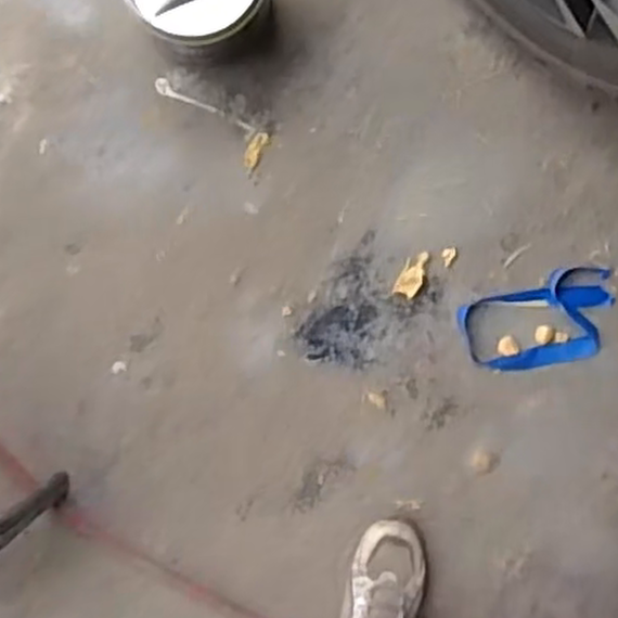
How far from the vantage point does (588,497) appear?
1.059m

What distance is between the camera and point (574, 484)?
1.055m

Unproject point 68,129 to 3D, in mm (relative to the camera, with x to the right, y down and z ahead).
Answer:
(-278, -208, 961)

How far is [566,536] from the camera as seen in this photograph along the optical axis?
1066 mm

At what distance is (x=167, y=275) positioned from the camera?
99.6 cm

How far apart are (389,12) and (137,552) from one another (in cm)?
70.0

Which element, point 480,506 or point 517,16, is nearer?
point 517,16

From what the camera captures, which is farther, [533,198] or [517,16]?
[533,198]

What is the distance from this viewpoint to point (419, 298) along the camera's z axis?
1010 mm

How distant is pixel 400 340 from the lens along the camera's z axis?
3.343ft

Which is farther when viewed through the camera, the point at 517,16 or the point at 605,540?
the point at 605,540

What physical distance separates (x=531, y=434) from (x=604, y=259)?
0.228 metres

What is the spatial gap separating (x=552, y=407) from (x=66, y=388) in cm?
58.7

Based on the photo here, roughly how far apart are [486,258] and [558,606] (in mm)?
450

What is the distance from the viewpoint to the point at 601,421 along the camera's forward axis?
3.418ft

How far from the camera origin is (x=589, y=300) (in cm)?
102.2

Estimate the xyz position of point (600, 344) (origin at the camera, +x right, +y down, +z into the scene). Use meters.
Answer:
(0.349, 0.042, 1.025)

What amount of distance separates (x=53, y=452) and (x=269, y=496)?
26.3 centimetres

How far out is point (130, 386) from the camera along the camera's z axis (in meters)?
1.007

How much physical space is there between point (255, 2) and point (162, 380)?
17.71 inches

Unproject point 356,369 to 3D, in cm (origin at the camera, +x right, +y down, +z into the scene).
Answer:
(5.7, 7.2, 101.9)
